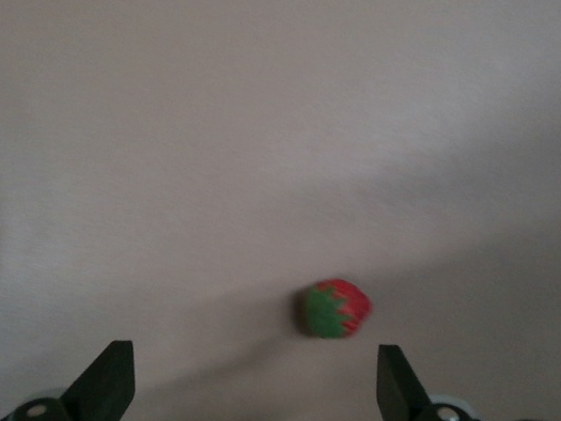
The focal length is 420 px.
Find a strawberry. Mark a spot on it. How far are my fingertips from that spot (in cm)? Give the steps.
Where the fingertips would meet: at (256, 367), depth ≈ 16.4 cm
Strawberry: at (334, 305), depth ≈ 21.5 cm
Ahead = object depth - fingertip depth = 21.5 - 16.4 = 5.1 cm
Right of the fingertips ≈ 3.8 cm
Down from the fingertips ≈ -1.3 cm
Distance = √(ahead² + right² + down²) = √(5.1² + 3.8² + (-1.3)²) = 6.5 cm
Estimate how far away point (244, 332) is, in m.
0.227
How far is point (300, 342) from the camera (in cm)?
23.1
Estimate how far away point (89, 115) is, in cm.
22.1
